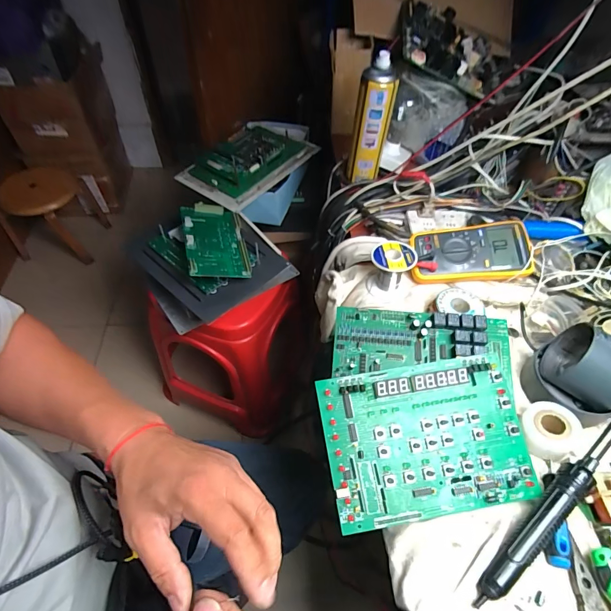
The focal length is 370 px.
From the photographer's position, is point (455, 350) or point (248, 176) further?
point (248, 176)

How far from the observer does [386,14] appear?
864 mm

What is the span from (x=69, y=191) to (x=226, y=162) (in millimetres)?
706

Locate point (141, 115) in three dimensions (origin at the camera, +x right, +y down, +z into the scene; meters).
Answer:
(-0.680, -0.781, 1.608)

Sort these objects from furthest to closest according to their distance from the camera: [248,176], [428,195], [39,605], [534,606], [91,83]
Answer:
[91,83]
[248,176]
[428,195]
[534,606]
[39,605]

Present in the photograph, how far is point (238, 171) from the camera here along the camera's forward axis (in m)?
0.90

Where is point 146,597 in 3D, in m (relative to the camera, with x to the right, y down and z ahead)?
(-0.159, 0.293, 0.351)

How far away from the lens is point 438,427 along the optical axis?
406mm

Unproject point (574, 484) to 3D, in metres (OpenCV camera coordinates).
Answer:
(0.274, 0.184, 0.372)

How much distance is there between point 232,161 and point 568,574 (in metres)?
0.93

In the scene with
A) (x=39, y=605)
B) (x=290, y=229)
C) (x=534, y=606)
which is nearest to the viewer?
(x=39, y=605)

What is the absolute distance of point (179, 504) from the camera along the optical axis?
250 millimetres

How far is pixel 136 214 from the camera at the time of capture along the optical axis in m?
1.65

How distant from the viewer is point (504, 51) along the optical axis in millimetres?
863

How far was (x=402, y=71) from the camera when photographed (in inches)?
30.69

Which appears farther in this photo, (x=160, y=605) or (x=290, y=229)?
(x=290, y=229)

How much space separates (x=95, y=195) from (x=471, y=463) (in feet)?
5.38

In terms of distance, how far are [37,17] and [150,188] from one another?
699 mm

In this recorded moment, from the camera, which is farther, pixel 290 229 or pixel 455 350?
pixel 290 229

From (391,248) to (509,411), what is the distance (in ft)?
0.88

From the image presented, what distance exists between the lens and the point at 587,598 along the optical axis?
0.33m

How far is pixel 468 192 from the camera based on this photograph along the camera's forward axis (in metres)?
0.69

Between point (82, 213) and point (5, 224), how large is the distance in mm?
277
